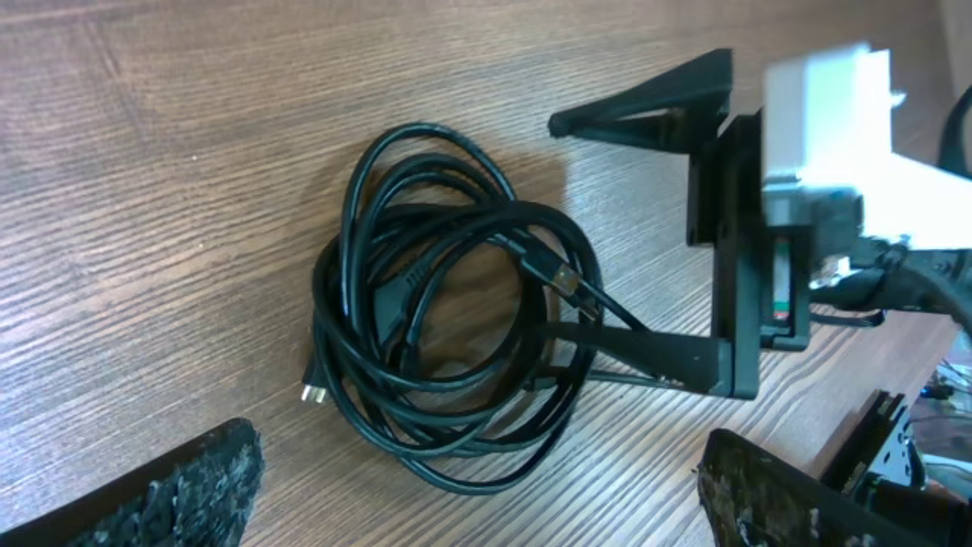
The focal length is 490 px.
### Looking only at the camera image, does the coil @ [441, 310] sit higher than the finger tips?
Yes.

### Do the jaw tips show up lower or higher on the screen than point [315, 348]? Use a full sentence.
In the picture, the jaw tips appear lower than point [315, 348].

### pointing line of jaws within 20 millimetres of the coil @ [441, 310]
No

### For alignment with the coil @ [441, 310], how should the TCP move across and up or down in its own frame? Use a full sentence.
The in-plane displacement from the gripper axis to the coil @ [441, 310] amounts to 21 millimetres left and 48 millimetres down.

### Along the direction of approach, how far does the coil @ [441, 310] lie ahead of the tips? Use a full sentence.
Only counting the approach direction, the coil @ [441, 310] is forward of the fingertip plane by 134 millimetres.

